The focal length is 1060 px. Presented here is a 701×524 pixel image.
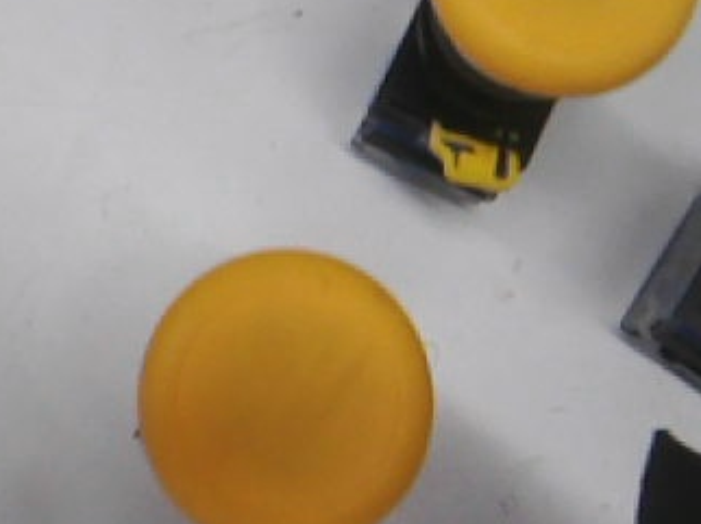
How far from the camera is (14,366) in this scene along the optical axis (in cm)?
20.0

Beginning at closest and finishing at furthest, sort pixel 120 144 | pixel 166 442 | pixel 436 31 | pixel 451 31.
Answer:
pixel 166 442, pixel 451 31, pixel 436 31, pixel 120 144

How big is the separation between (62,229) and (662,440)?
0.135 m

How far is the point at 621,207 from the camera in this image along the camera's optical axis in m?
0.223

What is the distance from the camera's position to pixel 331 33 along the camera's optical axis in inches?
8.65

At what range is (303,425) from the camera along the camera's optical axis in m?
0.133

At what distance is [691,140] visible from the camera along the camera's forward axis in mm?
227

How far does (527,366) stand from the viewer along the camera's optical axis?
0.704ft

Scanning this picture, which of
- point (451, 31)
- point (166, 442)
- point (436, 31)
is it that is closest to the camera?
point (166, 442)

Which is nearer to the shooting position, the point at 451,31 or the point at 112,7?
the point at 451,31

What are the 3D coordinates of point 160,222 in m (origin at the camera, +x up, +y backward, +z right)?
(0.008, -0.209, -0.038)

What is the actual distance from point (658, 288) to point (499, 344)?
32 mm

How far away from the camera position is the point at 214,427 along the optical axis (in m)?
0.132

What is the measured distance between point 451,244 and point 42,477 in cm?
9.2

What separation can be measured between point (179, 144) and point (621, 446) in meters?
0.105

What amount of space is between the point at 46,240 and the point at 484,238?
0.087 metres

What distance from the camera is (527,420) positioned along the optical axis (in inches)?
8.38

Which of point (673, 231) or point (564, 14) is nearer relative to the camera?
point (564, 14)

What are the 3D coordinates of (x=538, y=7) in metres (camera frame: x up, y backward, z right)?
(0.034, -0.149, 0.025)

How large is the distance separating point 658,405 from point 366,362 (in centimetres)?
10.2

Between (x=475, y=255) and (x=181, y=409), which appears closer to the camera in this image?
(x=181, y=409)

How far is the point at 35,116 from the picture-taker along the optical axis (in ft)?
0.684

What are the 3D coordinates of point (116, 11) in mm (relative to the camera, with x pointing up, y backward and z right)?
(51, -214, -47)
